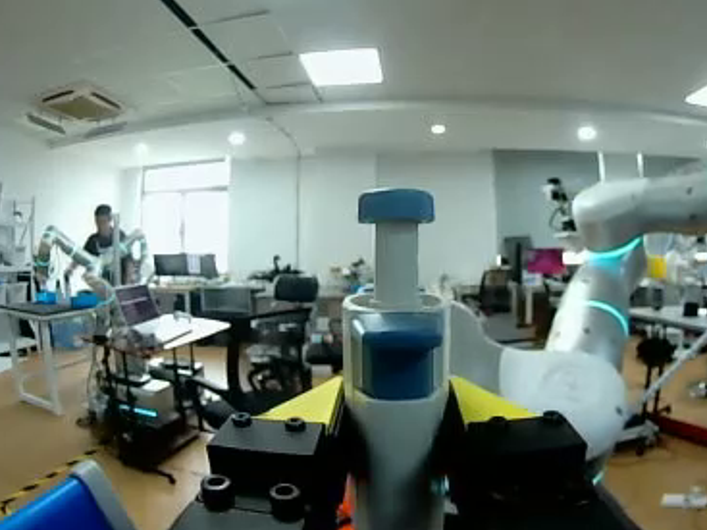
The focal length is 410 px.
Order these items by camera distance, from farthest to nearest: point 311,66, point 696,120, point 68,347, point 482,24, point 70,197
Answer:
point 70,197, point 68,347, point 696,120, point 311,66, point 482,24

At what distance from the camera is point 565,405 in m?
0.25

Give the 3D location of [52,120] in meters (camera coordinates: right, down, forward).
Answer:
(-3.363, -1.461, 3.395)

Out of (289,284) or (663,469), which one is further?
(289,284)

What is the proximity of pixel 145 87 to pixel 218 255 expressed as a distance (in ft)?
9.27

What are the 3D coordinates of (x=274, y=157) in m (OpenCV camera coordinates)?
(-1.094, -1.450, 5.383)

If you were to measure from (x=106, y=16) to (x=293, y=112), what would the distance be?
7.078ft

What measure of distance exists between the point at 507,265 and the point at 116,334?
4587 mm

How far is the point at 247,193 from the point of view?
17.758 feet

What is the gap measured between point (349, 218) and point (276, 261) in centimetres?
112.8

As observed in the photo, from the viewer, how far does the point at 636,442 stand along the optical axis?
70.97 inches

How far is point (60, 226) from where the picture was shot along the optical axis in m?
4.27

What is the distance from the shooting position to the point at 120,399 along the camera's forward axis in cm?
222.5

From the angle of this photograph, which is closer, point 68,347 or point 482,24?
point 482,24

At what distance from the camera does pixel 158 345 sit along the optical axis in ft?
5.79

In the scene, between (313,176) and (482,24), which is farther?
(313,176)

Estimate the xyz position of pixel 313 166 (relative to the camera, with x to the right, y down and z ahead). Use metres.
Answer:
(-0.550, -1.297, 5.330)

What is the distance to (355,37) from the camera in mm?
2520

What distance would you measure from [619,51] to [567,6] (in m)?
0.79

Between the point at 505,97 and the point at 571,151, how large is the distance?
87.85 inches

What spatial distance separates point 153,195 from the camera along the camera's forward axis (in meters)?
5.61

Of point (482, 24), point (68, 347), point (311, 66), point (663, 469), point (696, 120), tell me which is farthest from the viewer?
point (68, 347)

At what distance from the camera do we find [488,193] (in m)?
5.16
